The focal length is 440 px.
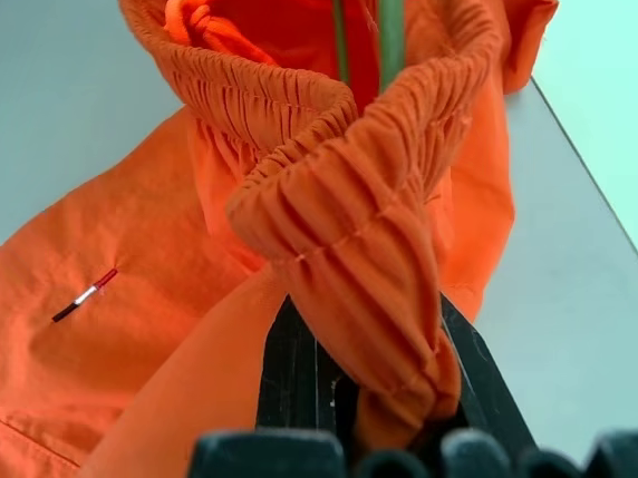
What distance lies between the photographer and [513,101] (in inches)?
13.08

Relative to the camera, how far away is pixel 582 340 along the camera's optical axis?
0.283m

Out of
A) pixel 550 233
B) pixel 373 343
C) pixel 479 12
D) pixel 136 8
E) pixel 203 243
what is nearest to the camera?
pixel 373 343

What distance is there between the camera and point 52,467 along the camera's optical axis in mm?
186

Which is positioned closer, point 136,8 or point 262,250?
point 262,250

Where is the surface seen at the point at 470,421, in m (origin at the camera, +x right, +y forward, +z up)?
(0.019, 0.056, -0.023)

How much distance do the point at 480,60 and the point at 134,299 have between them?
177 mm

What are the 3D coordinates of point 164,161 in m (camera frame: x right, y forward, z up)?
(-0.075, 0.214, 0.038)

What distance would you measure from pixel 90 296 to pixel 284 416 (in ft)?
0.571

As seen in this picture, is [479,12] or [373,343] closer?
[373,343]

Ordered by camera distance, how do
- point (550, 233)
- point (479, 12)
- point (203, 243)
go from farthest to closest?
1. point (550, 233)
2. point (203, 243)
3. point (479, 12)

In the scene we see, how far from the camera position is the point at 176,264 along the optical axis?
0.665 feet

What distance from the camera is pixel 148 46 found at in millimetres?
129

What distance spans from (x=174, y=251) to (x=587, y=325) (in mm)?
262

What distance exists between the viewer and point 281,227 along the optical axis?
0.199ft

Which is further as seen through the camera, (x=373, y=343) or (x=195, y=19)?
(x=195, y=19)

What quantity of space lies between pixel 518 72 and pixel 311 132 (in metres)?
0.290

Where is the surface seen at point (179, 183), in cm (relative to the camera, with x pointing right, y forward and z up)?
(-6.7, 21.0, 2.7)

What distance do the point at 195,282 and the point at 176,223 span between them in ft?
0.095

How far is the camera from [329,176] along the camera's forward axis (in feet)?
0.188

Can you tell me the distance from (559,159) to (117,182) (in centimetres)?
30.3

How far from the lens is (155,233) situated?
0.672 ft

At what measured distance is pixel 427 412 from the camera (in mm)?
60
